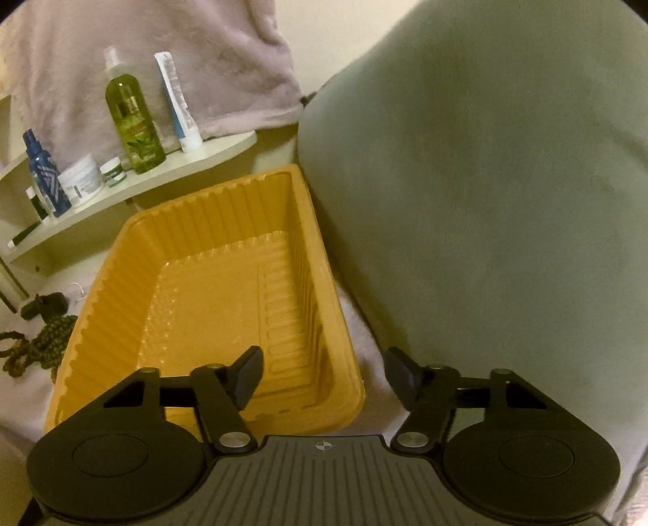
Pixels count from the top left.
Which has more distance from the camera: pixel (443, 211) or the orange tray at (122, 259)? The orange tray at (122, 259).
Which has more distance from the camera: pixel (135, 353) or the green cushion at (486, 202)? Pixel (135, 353).
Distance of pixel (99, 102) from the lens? ~27.0 centimeters.
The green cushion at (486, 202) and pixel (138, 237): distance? ~32.5 centimeters.
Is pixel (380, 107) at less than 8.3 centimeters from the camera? No.
